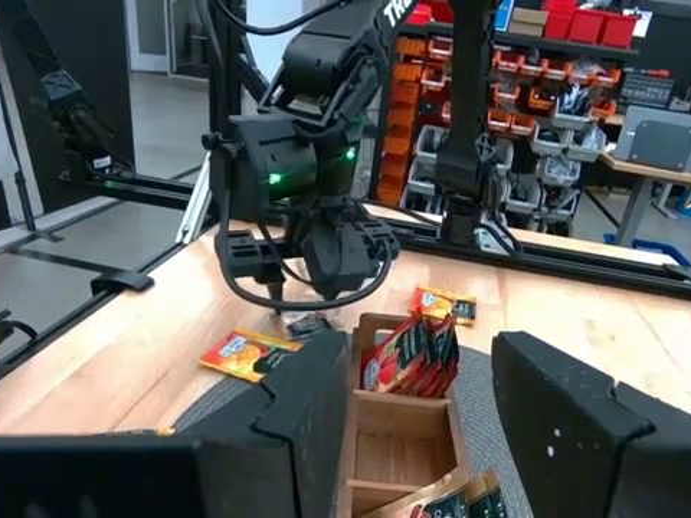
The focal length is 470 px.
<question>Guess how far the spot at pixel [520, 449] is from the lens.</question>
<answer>~8.6 centimetres</answer>
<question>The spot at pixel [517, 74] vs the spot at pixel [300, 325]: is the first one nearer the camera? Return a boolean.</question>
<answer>false</answer>
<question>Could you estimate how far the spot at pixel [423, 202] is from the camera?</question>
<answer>~241.5 centimetres</answer>
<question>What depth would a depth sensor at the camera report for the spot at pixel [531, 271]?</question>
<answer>~65.7 centimetres</answer>
